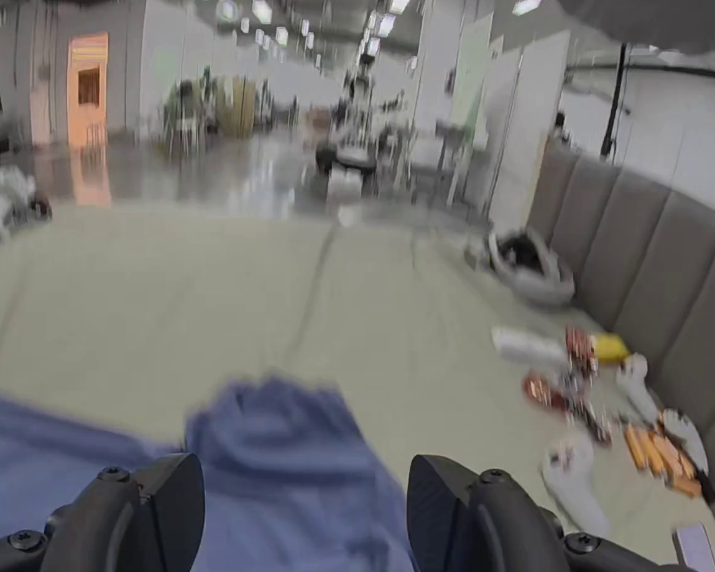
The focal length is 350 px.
What distance separates point (462, 123) from the camera, in meters? A rough figure will do. Approx. 3.5 m
Work out which of point (326, 474) and point (212, 198) is closer to the camera. Point (326, 474)
Length of the straight line joining point (462, 123) and point (480, 366), in meters? A rough figure will do. Approx. 3.7 m
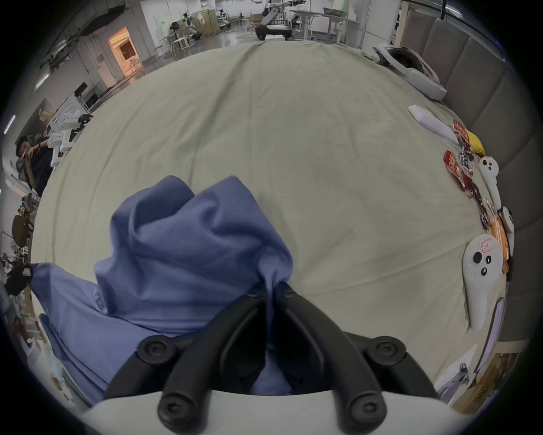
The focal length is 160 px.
What distance separates point (169, 281) from the camera, in meters? A rough figure will do. Approx. 0.1 m
Work out which of point (179, 157) and point (268, 228) is closer to the camera. Point (268, 228)
Length of the straight line joining point (306, 289) and point (389, 141), in meters? A rough figure will do. Approx. 0.2 m
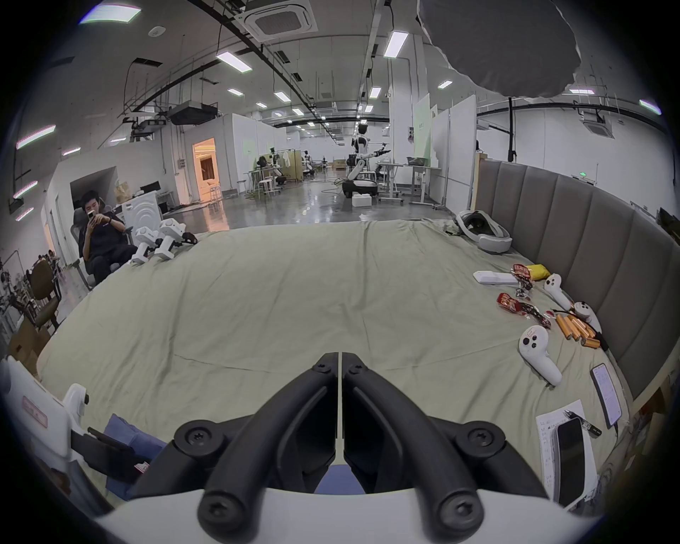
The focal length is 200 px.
What distance separates point (268, 214) from the camera, in meters? A rough figure will do. Approx. 3.4 m
Work out which of point (252, 174) and point (290, 200) is closer to the camera. Point (290, 200)
Length of the straight line joining point (268, 214) and point (290, 200), in meters? A rough figure will do. Approx. 1.1 m
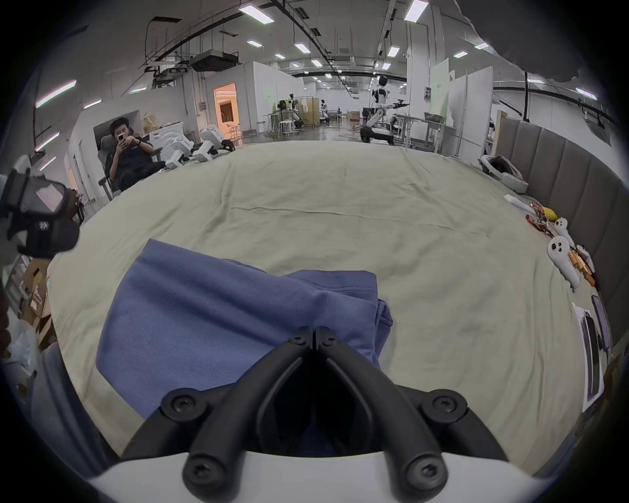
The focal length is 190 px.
What distance separates point (382, 368) from the camera, in meters? A rough figure will do. Approx. 0.1 m
Work out which of point (282, 324) and point (439, 299) is closer to the camera. Point (282, 324)
Length of the straight line joining point (366, 171) and point (272, 334), in meters? A rough figure will do. Approx. 0.4 m
